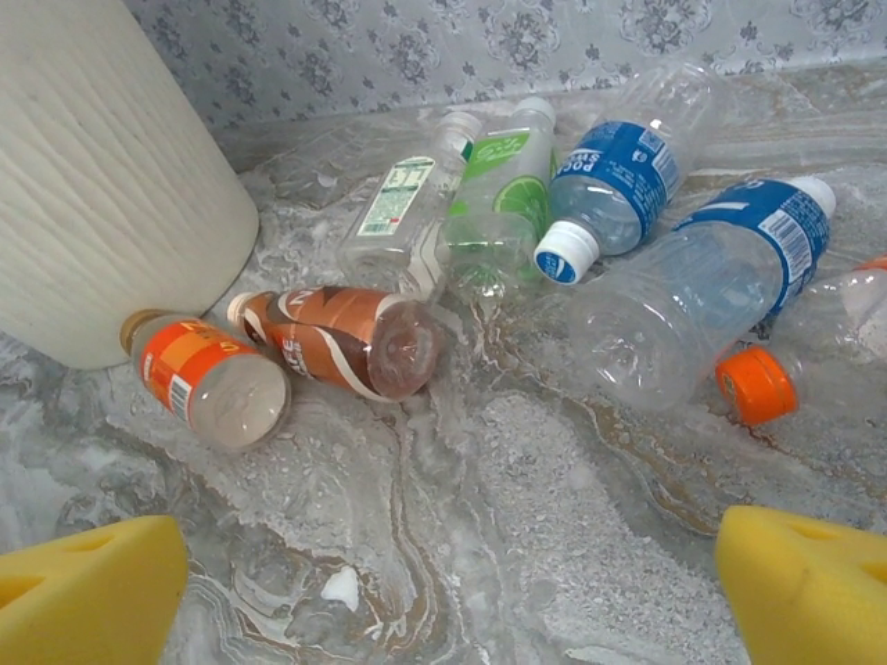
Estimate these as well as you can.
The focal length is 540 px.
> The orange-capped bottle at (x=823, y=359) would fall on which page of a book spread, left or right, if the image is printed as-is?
right
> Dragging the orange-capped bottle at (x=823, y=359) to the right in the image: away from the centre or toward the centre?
away from the centre
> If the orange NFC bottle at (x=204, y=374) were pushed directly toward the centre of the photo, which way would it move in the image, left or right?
right
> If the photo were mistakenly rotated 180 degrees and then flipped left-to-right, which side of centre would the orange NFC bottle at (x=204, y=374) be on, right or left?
left
